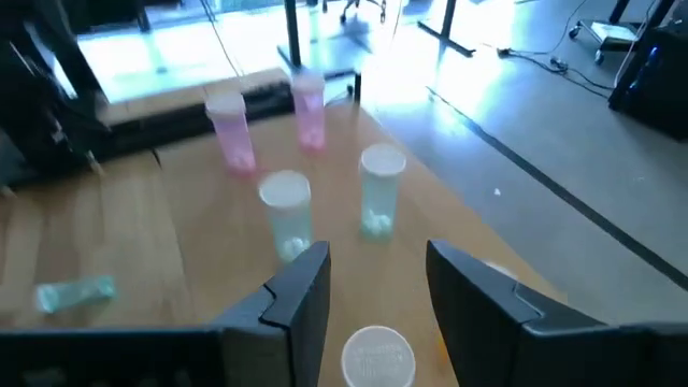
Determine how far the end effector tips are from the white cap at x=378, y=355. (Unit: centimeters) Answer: 4.1 cm.
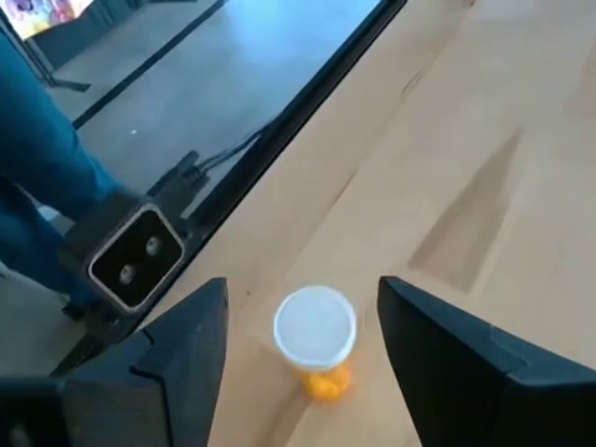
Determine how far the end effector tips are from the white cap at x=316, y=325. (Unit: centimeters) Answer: 2.6 cm.
